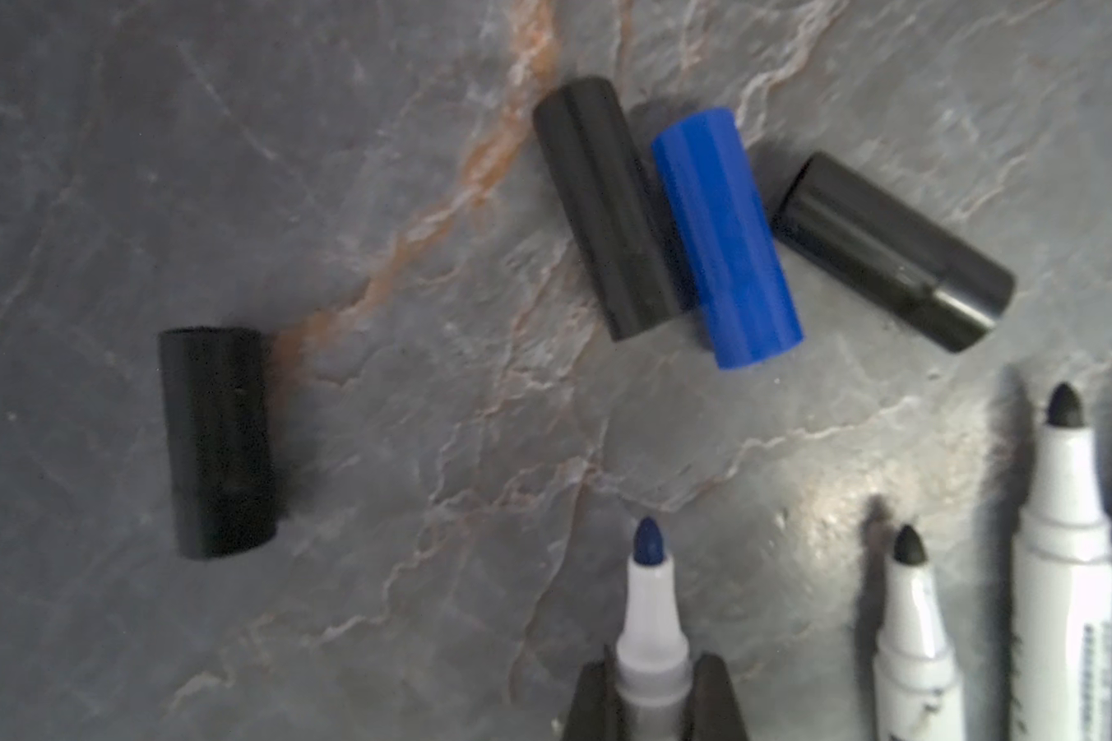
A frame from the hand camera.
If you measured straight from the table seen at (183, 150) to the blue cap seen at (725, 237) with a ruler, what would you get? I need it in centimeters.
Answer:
Just about 9.0 cm.
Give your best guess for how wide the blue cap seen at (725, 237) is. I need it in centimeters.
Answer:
The blue cap seen at (725, 237): about 1.2 cm.
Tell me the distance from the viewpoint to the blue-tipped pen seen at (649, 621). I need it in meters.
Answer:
It's roughly 0.083 m from the lens.
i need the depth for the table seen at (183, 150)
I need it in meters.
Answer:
The camera is 0.091 m from the table seen at (183, 150).
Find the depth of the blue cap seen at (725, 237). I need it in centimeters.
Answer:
Roughly 8.0 cm.
